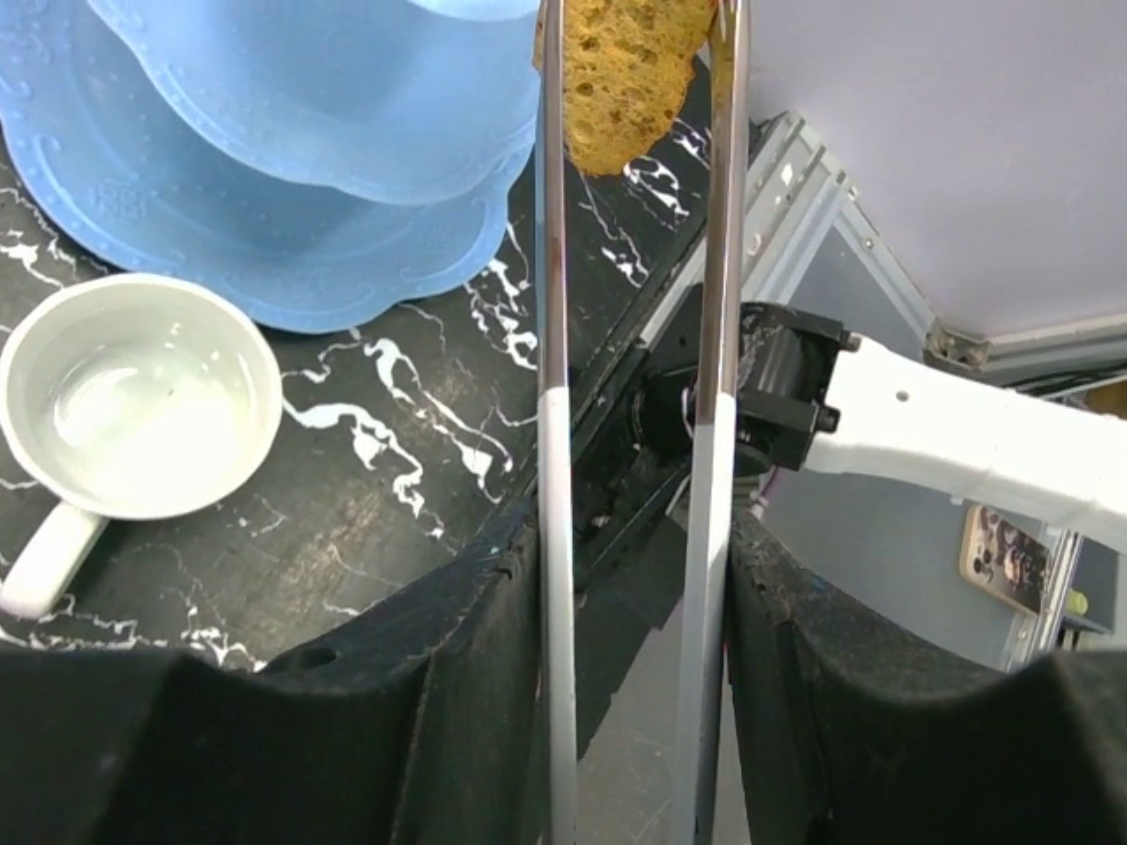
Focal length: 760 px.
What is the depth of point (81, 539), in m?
0.262
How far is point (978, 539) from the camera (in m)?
0.713
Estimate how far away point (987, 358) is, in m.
0.699
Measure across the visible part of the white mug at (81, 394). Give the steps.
Real size ≈ 8.0 cm
Edges: (28, 313), (162, 518)
Size in pixels = √((162 − 28)² + (518 − 313)²) = 245 px
